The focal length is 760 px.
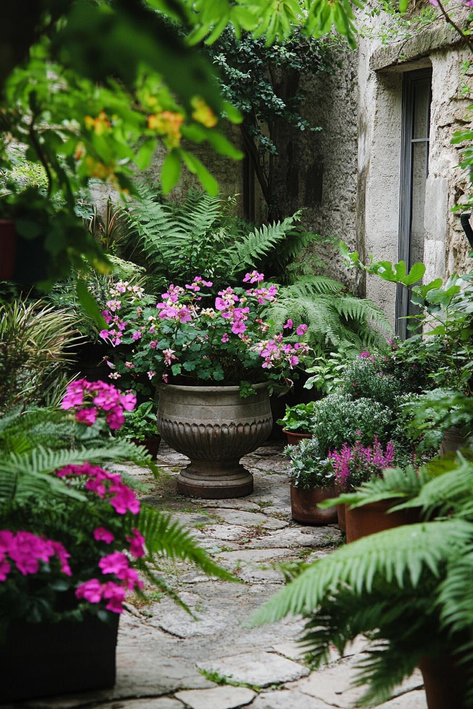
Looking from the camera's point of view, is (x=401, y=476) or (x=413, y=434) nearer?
(x=401, y=476)

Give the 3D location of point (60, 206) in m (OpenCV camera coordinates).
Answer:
(-1.44, -1.21, 6.27)

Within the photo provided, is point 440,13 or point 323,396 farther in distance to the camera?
point 323,396

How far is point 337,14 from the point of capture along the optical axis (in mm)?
3105

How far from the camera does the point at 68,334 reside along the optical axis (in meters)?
5.37

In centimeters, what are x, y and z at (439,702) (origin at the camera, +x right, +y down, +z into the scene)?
(54, 92, 203)

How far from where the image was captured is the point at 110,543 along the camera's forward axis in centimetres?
232

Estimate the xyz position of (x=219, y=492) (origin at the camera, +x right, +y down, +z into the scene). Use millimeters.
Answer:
(-111, 893, 4930)

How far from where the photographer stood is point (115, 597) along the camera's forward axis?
7.17 feet

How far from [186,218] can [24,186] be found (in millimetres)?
1496

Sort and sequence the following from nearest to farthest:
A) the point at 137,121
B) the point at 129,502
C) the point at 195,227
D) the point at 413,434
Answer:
the point at 137,121, the point at 129,502, the point at 413,434, the point at 195,227

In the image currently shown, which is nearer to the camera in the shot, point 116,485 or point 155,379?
point 116,485

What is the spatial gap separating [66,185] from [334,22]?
1.77 meters

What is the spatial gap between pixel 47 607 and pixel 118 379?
12.6 feet

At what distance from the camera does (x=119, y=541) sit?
91.0 inches

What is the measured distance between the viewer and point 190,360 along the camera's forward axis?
193 inches

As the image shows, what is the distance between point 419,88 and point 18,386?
11.7 feet

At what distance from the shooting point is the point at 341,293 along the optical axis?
637 cm

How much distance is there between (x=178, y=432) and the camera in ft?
16.0

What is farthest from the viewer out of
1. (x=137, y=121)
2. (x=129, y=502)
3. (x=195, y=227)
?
(x=195, y=227)

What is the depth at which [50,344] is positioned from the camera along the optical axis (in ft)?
17.1

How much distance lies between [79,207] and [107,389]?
14.4 feet

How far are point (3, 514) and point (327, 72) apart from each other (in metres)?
5.50
